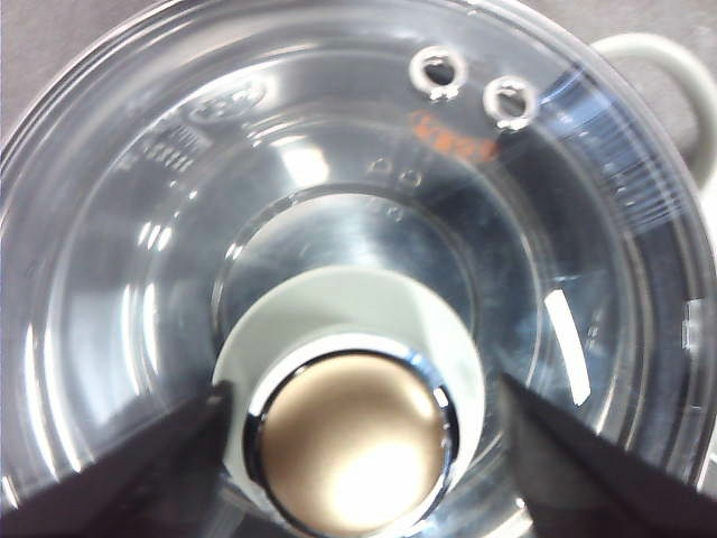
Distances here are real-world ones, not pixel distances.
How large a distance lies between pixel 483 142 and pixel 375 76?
0.040 metres

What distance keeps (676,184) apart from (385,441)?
0.124m

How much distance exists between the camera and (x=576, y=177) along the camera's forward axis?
0.579 ft

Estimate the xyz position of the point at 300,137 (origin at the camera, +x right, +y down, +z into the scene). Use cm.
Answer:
(-2.9, -5.4, 20.8)

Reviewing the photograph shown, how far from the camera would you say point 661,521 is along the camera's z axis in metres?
0.069

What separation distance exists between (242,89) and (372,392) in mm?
117

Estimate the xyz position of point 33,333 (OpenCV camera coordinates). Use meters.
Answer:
(-0.113, 0.022, 0.169)

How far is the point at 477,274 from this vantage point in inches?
10.10

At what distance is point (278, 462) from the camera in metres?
0.105

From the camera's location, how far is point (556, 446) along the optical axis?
0.093 metres

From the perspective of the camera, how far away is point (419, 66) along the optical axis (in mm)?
149

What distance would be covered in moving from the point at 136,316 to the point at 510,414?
0.166m

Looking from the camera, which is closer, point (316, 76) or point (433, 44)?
point (433, 44)

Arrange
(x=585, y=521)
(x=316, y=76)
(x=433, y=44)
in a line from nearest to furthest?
1. (x=585, y=521)
2. (x=433, y=44)
3. (x=316, y=76)

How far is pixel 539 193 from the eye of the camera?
0.668ft

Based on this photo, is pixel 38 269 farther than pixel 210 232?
No

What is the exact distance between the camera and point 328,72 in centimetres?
16.7

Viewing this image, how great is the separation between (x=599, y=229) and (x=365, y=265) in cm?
11.8

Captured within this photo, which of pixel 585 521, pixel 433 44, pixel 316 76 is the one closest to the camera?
pixel 585 521

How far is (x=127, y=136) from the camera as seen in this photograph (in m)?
0.164

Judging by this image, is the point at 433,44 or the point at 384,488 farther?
the point at 433,44

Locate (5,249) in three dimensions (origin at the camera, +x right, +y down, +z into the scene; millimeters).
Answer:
(-112, -6, 155)

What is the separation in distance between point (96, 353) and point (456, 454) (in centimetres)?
15.0
